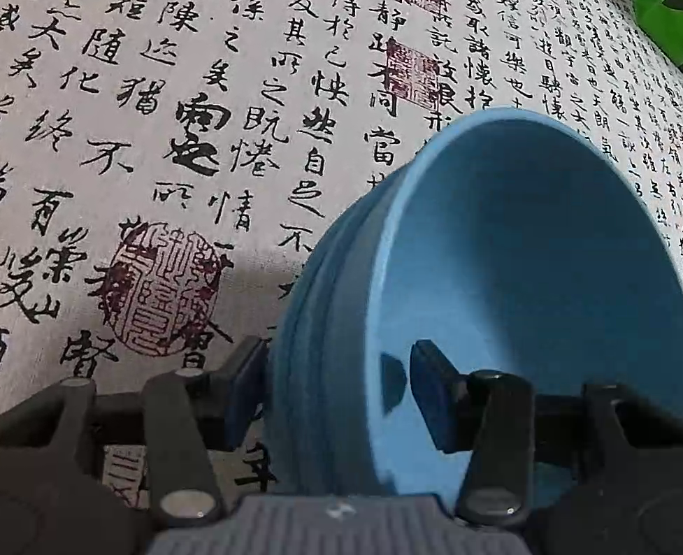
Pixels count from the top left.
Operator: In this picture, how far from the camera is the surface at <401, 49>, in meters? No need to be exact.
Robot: 0.32 m.
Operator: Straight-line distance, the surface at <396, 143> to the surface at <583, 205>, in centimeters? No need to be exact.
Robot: 13 cm.
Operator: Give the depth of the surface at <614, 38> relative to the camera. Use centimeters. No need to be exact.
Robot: 52 cm.
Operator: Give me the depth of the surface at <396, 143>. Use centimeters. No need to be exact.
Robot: 28 cm.
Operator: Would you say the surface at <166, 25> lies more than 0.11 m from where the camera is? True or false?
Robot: True.
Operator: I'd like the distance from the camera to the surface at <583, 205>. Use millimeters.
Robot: 177 mm.
